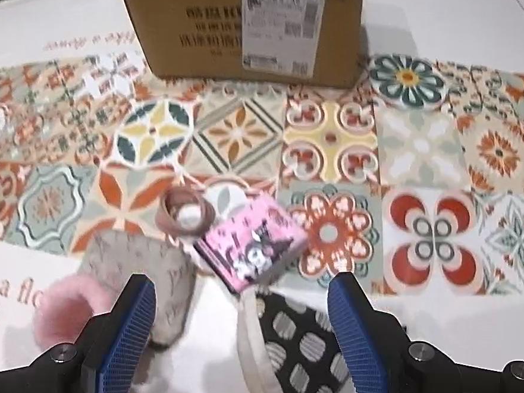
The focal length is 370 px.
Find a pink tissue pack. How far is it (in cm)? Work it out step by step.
Position in the image: (259, 239)
Edges: (217, 274), (288, 214)
Size in the image = √((288 − 217)² + (274 − 214)²) = 93 px
Physical size ≈ 6.8 cm
Depth = focal length × physical size / size in the image = 370 × 6.8 / 93 = 27.1 cm
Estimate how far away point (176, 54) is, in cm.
37.2
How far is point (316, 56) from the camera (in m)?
0.336
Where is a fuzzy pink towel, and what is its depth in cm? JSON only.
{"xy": [74, 298], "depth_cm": 22.2}
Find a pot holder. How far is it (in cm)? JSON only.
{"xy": [289, 352], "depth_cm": 19.8}
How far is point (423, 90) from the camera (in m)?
0.356
